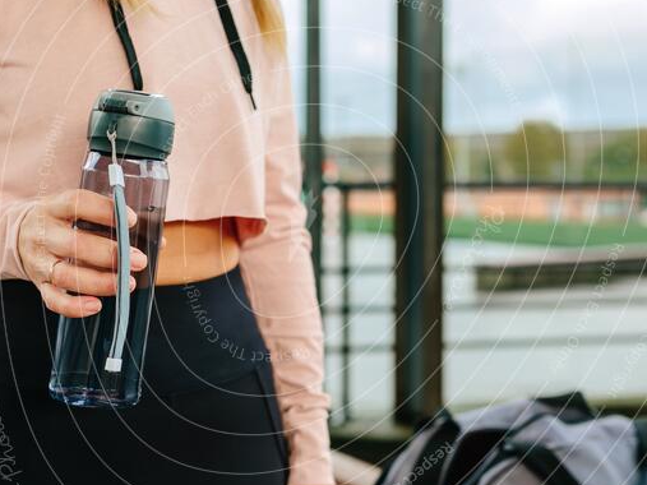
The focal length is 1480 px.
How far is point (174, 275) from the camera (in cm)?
135.3
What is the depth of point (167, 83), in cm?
135.4
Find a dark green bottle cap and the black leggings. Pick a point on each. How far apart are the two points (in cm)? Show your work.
Dark green bottle cap: pixel (132, 124), depth ≈ 125.2 cm
Black leggings: pixel (106, 456), depth ≈ 135.0 cm
Offset across the image ≈ 29.6 cm
Depth offset = 135.0 - 125.2 = 9.8 cm
Straight-line distance = √(offset across the image² + depth offset²) = √(29.6² + 9.8²) = 31.2 cm
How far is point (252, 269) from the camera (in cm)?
146.6
